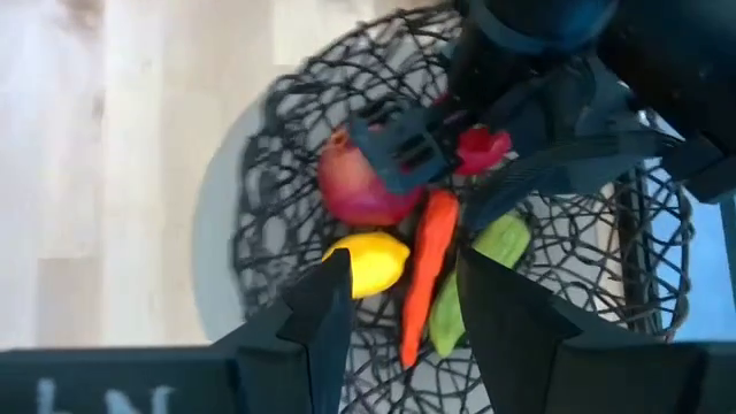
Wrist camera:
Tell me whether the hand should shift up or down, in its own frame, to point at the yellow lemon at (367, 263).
It's down.
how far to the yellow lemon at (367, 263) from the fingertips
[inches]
6.1 inches in a straight line.
